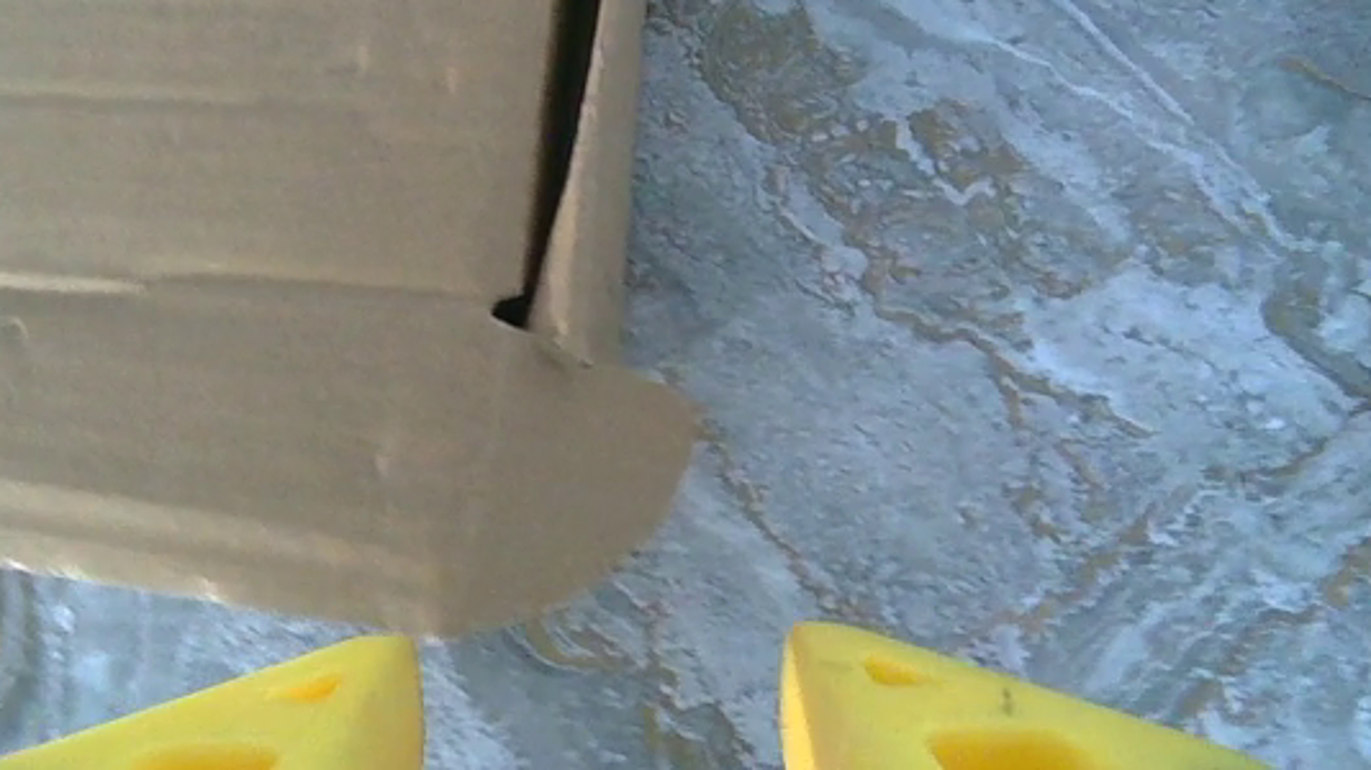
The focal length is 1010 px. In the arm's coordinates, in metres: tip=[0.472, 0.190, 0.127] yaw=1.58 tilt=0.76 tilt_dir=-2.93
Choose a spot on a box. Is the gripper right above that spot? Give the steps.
Box: at (178, 93)
Where the gripper would land: (707, 640)
Offset right in the picture ~ -0.084 m
Offset up in the picture ~ 0.096 m
Picture right, in the arm's axes = (cos(yaw), sin(yaw)) = (cos(1.58), sin(1.58)) = (-0.009, 1.000)
Picture up, in the arm's axes = (-sin(yaw), cos(yaw)) = (-1.000, -0.009)
Move = offset right * picture right + offset up * picture up = -0.084 * (-0.009, 1.000) + 0.096 * (-1.000, -0.009) = (-0.095, -0.085) m
New position = tip + move = (0.472, 0.190) + (-0.095, -0.085) = (0.377, 0.105) m
Distance to move = sqrt((-0.095)**2 + (-0.085)**2) = 0.127 m
Lined up (within 0.02 m)? 0.127 >= 0.02, so no
